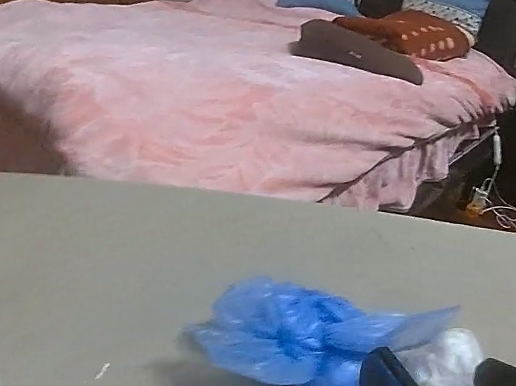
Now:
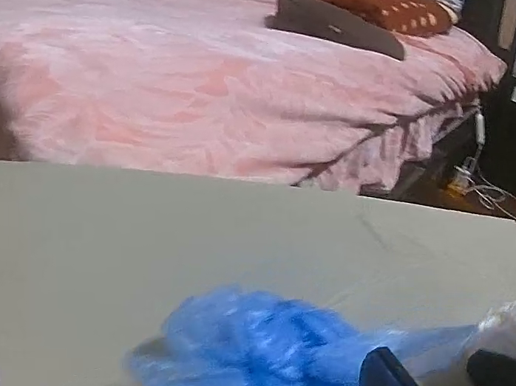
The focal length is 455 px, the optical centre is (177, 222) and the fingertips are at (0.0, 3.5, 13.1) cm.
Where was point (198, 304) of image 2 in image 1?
[239, 290]
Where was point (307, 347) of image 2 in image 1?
[326, 324]
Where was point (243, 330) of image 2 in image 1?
[275, 309]
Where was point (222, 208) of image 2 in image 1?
[255, 220]
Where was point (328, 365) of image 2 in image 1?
[342, 337]
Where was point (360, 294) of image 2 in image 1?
[371, 291]
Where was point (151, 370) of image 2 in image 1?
[206, 336]
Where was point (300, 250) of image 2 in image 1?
[321, 256]
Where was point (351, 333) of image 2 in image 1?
[361, 314]
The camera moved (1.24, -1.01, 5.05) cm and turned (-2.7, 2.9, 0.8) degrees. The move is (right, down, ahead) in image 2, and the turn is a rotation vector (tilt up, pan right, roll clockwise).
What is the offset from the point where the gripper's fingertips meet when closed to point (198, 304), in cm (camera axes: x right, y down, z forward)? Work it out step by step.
Same point in image 1: (239, 290)
Lens distortion: small
With the camera's turn undone = (239, 290) rotated by (2.7, -2.9, -0.8) degrees = (216, 267)
Disparity in y = 267 - 304 = -37 px
Pixels from centre = 267 - 222 = 45 px
Depth = (focal length · move down - pixels from centre · move ahead) / disparity = (455 · (-1.01) - 45 · 5.05) / (-37) = (-459.55 - 227.25) / (-37) = -686.8 / (-37) = 18.6 cm
Right of the camera = (x - centre x) · depth / focal length = (198 - 177) · 18.6 / 455 = 0.9 cm
Down from the camera = (y - centre y) · depth / focal length = (304 - 222) · 18.6 / 455 = 3.4 cm
From the fingertips = (right, down, depth) - fingertips = (0.9, 3.4, 18.6) - (0.0, 3.5, 13.1) = (0.9, -0.1, 5.5) cm
Between the fingers? no
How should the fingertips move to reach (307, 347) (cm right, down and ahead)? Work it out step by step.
Same point in image 1: (326, 324)
Lens distortion: small
With the camera's turn undone = (326, 324) rotated by (2.7, -2.9, -0.8) degrees = (301, 298)
Disparity in y = 298 - 347 = -49 px
Pixels from centre = 298 - 222 = 76 px
Depth = (focal length · move down - pixels from centre · move ahead) / disparity = (455 · (-1.01) - 76 · 5.05) / (-49) = (-459.55 - 383.8) / (-49) = -843.35 / (-49) = 17.2 cm
Right of the camera ≈ 5.2 cm
Down from the camera ≈ 5.0 cm
From the fingertips = (right, down, depth) - fingertips = (5.2, 5.0, 17.2) - (0.0, 3.5, 13.1) = (5.2, 1.5, 4.1) cm
Between the fingers? no
